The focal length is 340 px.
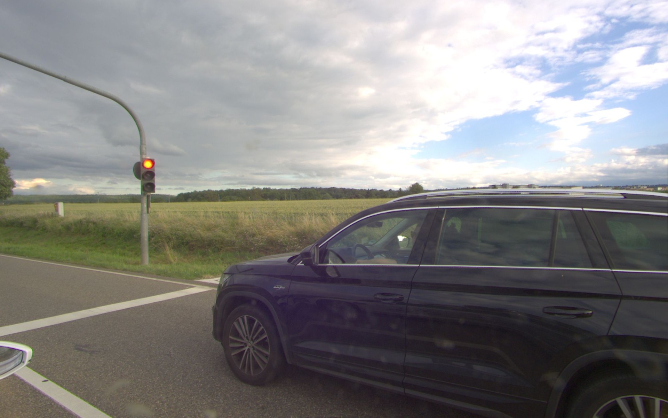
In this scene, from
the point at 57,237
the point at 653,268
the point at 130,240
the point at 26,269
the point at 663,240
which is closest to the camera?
the point at 653,268

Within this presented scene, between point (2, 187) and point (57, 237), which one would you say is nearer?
point (57, 237)

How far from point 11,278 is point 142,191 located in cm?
403

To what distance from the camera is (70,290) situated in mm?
7181

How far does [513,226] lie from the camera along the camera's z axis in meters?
2.21

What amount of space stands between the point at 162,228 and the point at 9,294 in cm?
1029

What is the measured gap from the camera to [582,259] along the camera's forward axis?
2001mm

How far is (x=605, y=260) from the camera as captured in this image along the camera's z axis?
1.83 metres

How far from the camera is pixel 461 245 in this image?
2281 mm

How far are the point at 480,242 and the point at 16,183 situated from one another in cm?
5004

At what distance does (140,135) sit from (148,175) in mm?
1305

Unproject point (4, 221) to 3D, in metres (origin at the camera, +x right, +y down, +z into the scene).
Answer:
(-29.39, 0.54, 30.41)

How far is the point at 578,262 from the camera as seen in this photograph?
1.97m

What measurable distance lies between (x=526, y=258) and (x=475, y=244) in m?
0.36

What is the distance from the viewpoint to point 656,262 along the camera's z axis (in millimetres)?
1784

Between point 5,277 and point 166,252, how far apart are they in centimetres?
624

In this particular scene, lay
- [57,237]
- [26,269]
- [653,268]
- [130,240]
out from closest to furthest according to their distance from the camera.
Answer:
[653,268]
[26,269]
[130,240]
[57,237]

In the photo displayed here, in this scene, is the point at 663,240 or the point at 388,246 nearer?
the point at 663,240

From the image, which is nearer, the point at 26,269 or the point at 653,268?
the point at 653,268

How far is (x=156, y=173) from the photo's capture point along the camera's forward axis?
1141 cm

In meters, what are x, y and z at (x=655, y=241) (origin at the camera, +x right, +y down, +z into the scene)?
(1.75, 0.14, 1.86)

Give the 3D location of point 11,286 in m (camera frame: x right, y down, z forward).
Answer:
(-7.11, 1.51, 7.53)

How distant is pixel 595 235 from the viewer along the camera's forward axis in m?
1.88
